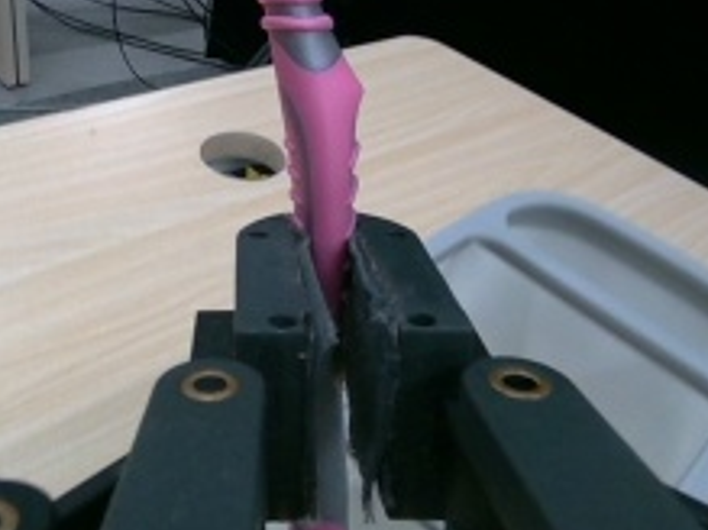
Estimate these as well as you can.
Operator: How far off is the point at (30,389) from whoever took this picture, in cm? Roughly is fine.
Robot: 25
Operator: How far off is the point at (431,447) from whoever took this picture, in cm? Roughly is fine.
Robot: 8
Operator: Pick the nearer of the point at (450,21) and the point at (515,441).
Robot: point at (515,441)
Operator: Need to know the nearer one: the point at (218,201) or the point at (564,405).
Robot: point at (564,405)
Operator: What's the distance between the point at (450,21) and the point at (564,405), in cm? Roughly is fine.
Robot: 112
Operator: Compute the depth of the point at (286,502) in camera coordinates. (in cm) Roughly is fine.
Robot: 8
